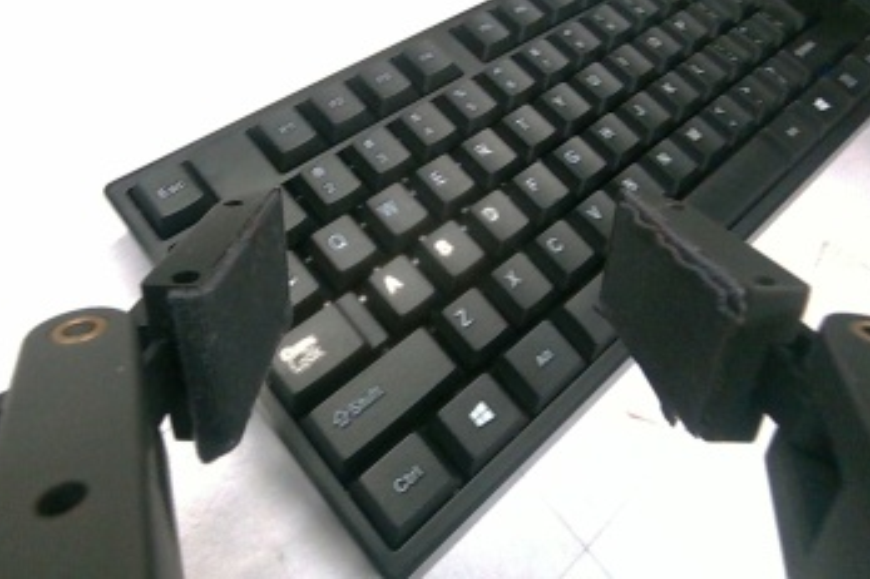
[request] Measured from the camera, is the black Acer keyboard at (683, 86) farther or closer than the Ctrl key at (404, 485)?
[1] farther
[2] closer
[reply] [1] farther
[request] Does the Ctrl key at (404, 485) have a width below 0.3 in?
[1] No
[2] Yes
[reply] [1] No
[request] Horizontally, relative to the black Acer keyboard at (683, 86), is the Ctrl key at (404, 485) left or right in the picture?
[1] right
[2] left
[reply] [2] left
[request] vertically in the picture, does the Ctrl key at (404, 485) go down or up to reach the black Acer keyboard at (683, 86)?
[1] down
[2] up
[reply] [2] up
